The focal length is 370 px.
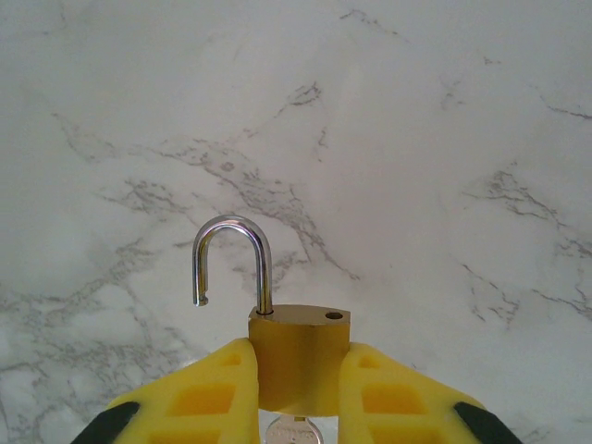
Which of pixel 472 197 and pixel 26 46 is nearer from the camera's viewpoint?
pixel 472 197

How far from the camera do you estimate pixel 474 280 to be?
14.4 centimetres

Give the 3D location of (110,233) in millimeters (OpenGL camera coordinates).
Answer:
(-83, -4, -163)

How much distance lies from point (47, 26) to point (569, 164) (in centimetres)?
23.2

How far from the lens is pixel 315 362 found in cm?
8.4

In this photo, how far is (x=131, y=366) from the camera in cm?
16.2

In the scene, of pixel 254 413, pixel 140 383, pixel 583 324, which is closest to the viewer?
pixel 254 413

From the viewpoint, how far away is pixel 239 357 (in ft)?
0.272

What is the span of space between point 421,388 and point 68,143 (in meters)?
0.174

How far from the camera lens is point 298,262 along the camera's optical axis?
0.500 feet

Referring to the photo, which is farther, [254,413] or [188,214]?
[188,214]

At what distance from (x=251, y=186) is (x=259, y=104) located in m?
0.035

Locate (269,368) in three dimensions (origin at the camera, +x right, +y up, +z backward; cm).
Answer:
(-0.6, -3.4, -8.6)

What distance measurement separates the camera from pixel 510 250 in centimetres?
14.2

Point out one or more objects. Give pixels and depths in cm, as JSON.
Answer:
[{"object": "key", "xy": [294, 430], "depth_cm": 9.4}, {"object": "brass padlock", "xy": [298, 355], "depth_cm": 8.5}, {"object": "silver shackle", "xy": [232, 254], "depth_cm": 15.6}]

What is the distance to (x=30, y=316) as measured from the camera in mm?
168

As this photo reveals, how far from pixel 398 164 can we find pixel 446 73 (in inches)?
1.61

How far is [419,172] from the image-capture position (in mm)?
146
